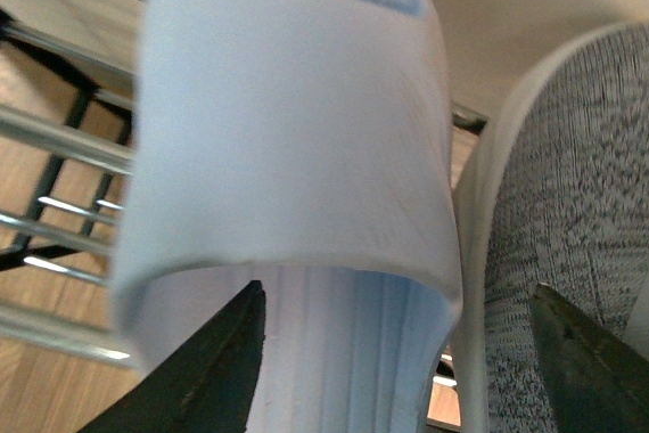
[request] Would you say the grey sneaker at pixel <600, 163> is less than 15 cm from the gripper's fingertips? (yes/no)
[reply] yes
